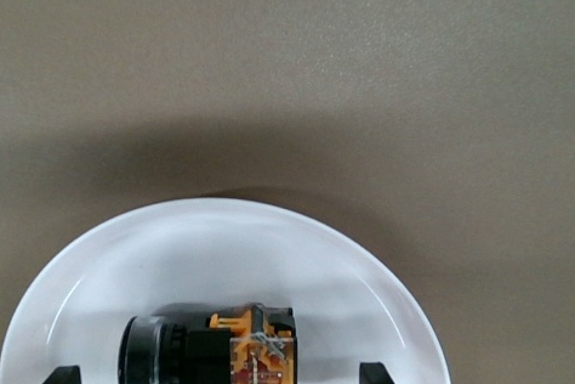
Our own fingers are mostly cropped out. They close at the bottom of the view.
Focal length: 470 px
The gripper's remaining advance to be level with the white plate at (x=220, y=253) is 3.0cm.
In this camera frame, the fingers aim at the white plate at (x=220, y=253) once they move up.
